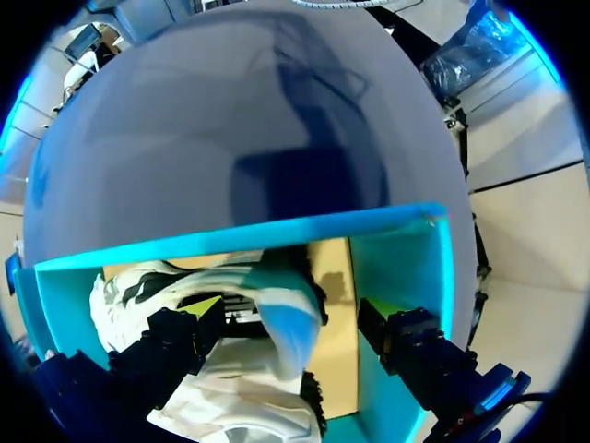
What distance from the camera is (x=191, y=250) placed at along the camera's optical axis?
6.5cm

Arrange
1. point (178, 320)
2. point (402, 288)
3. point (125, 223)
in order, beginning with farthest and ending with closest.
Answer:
1. point (125, 223)
2. point (402, 288)
3. point (178, 320)

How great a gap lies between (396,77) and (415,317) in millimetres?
360

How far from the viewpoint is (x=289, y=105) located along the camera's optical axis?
0.216m

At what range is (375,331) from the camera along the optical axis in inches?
3.36

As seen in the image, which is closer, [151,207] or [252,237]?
[252,237]

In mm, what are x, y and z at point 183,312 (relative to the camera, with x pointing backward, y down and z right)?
(-73, 40, -50)

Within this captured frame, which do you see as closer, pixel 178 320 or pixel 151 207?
pixel 178 320

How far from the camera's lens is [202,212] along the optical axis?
8.03 inches

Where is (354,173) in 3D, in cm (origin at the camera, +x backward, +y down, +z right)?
(-21.3, -6.1, 7.1)

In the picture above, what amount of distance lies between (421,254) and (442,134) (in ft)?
0.938

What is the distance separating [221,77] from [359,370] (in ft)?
1.483

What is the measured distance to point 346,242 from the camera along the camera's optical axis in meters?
0.201

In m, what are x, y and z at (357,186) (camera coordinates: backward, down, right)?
(-0.212, -0.045, 0.073)

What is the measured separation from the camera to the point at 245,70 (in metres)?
0.219

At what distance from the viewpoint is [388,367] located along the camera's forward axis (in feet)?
0.212

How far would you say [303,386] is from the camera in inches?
6.67

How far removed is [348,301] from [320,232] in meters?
0.162

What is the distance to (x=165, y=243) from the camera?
0.210 ft

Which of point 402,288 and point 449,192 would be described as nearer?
point 402,288

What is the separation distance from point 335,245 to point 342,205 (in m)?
0.046

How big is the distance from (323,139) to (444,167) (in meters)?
0.195

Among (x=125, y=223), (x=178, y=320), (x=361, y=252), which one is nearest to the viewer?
(x=178, y=320)
